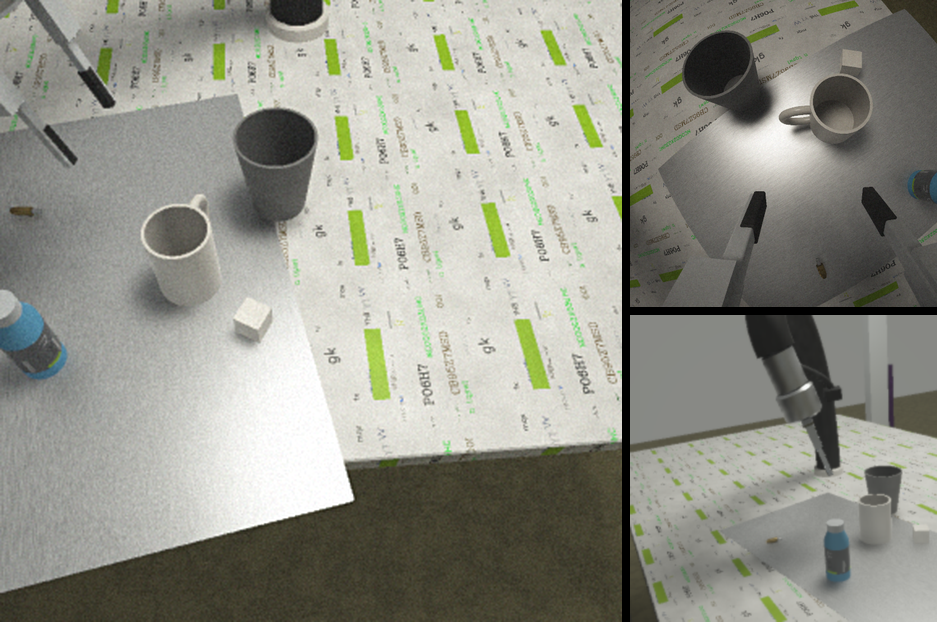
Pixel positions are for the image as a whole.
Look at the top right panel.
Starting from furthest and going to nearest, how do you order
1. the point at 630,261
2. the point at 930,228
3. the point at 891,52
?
the point at 630,261
the point at 891,52
the point at 930,228

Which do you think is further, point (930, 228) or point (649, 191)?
point (649, 191)

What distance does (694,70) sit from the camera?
0.229m

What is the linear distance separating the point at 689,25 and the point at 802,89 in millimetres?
270

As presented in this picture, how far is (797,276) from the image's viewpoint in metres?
0.272

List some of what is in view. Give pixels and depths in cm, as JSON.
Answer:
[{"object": "plug", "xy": [820, 269], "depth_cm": 25.9}, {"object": "mug", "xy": [833, 109], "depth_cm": 28.0}, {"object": "cup", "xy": [723, 71], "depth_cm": 27.7}, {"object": "block", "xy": [851, 62], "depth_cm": 25.9}]

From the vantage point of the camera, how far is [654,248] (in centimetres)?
30.3

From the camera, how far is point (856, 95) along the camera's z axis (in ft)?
0.741

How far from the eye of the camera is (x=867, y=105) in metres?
0.205

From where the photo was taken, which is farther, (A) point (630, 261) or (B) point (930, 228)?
(A) point (630, 261)

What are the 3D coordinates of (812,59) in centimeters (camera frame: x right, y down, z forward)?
(4.3, -14.3, 29.3)

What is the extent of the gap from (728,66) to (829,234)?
27.7cm

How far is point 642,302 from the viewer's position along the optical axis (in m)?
0.301

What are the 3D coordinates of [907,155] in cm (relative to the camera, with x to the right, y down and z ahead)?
(18.0, 0.3, 26.7)

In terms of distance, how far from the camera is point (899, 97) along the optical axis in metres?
0.274

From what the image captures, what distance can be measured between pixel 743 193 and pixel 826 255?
0.486ft

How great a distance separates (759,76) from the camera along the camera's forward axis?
11.87 inches

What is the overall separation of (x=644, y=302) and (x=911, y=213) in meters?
0.547
